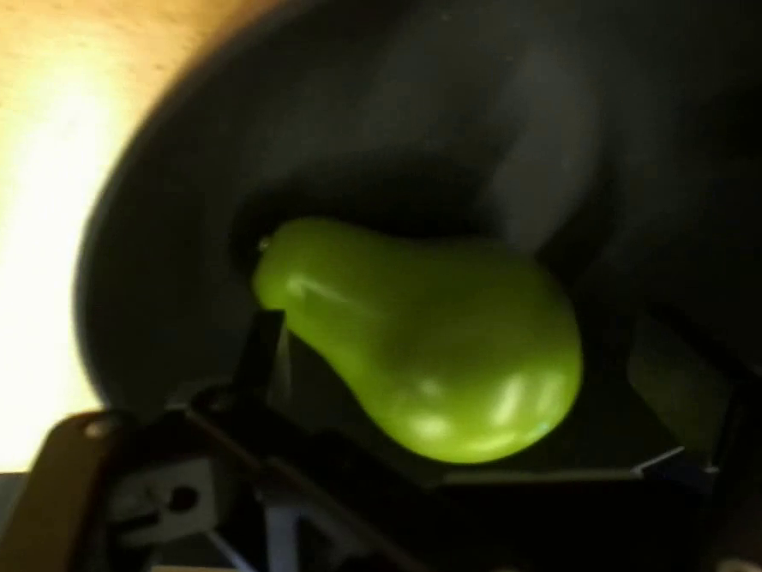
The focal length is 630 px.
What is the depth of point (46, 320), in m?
0.208
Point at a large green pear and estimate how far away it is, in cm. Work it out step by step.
Location: (435, 318)
Edges: (402, 444), (428, 240)
Span in pixels = sqrt((428 - 402)^2 + (444 - 240)^2) = 206 px
Real span ≈ 5.4 cm
Distance = focal length * real span / span in pixels = 630 * 5.4 / 206 = 16.5 cm
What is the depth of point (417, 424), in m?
0.153
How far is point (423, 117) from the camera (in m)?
0.161
